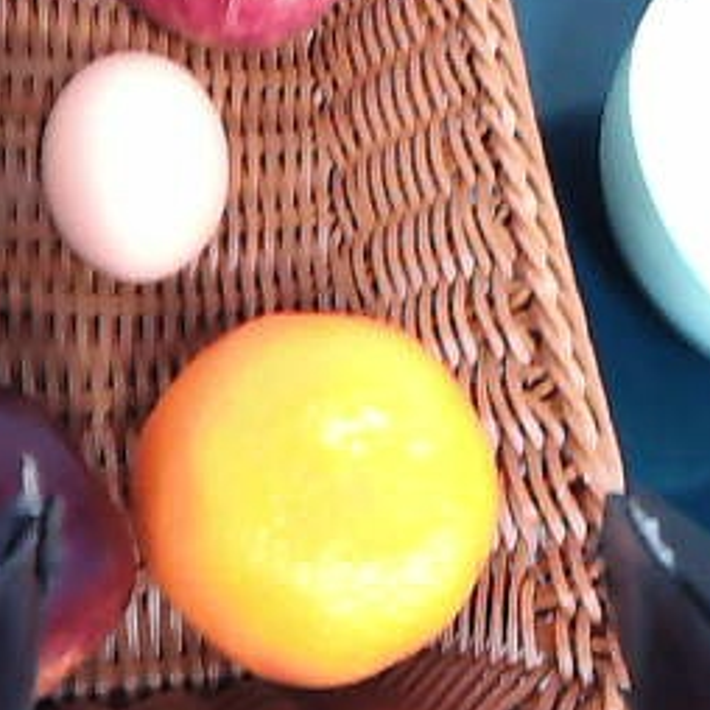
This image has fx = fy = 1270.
range the egg located at column 135, row 141 to the orange located at column 317, row 490 ... 9.1 cm.
the orange located at column 317, row 490 camera distance ... 25.0 cm.
the orange located at column 317, row 490 physical width ... 7.5 cm.
the egg located at column 135, row 141 width across ... 4.2 cm.
